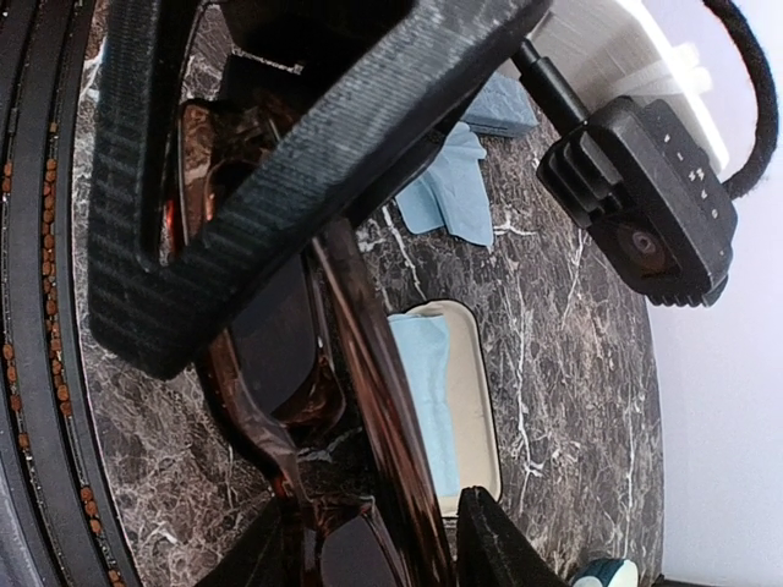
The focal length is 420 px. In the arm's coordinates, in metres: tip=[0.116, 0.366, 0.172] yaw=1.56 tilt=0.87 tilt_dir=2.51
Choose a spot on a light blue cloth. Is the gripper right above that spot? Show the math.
Light blue cloth: pixel (420, 335)
Spot straight below the gripper: (381, 507)
Gap right in the image ≈ 0.125 m
Gap up in the image ≈ 0.066 m
Image right, in the arm's axes = (cos(yaw), sin(yaw)) = (cos(1.56), sin(1.56)) = (0.011, 1.000)
Image up, in the arm's axes = (-sin(yaw), cos(yaw)) = (-1.000, 0.011)
Move = gap right × image right + gap up × image up = 0.125 × (0.011, 1.000) + 0.066 × (-1.000, 0.011) = (-0.065, 0.126) m
Goal = tip + move = (0.116, 0.366) + (-0.065, 0.126) = (0.051, 0.492) m
Distance to move = √((-0.065)² + 0.126²) = 0.142 m
Lined up (within 0.02 m)? 0.142 ≥ 0.02, so no
